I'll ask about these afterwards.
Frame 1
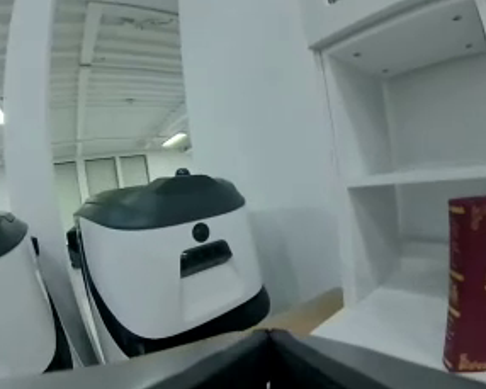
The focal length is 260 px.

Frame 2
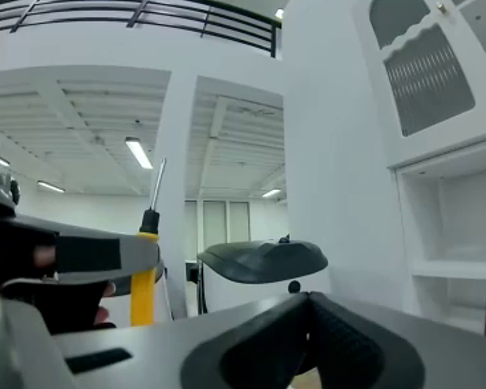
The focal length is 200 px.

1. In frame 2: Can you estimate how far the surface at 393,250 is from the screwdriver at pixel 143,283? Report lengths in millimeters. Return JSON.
{"estimate_mm": 815}
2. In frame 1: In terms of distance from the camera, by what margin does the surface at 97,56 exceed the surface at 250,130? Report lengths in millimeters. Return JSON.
{"estimate_mm": 1362}
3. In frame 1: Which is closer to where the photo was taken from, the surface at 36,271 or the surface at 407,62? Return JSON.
{"estimate": "surface at 407,62"}
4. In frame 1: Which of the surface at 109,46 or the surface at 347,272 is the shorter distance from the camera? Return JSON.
{"estimate": "surface at 347,272"}
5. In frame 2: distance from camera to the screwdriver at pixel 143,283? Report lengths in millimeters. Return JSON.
{"estimate_mm": 155}
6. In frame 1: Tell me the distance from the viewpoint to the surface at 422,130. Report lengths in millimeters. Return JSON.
{"estimate_mm": 511}
